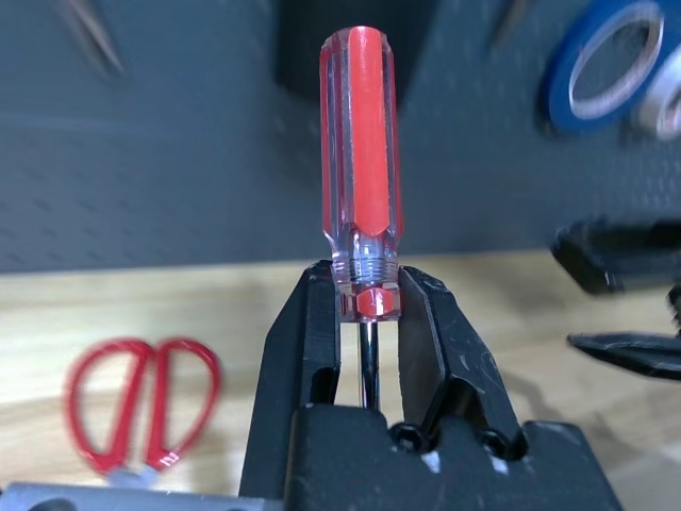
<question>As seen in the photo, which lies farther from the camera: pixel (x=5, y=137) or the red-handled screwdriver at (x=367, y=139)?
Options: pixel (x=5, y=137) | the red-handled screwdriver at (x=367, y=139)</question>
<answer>pixel (x=5, y=137)</answer>
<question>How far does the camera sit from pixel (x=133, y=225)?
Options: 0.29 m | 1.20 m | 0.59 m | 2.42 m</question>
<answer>0.29 m</answer>
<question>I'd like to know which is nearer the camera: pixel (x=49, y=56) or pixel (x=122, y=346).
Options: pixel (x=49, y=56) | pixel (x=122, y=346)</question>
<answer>pixel (x=49, y=56)</answer>
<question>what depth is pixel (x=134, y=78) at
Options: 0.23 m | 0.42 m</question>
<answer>0.23 m</answer>
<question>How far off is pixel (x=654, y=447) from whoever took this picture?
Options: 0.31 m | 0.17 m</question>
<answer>0.31 m</answer>
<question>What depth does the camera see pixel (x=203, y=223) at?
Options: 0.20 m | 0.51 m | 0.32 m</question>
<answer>0.32 m</answer>
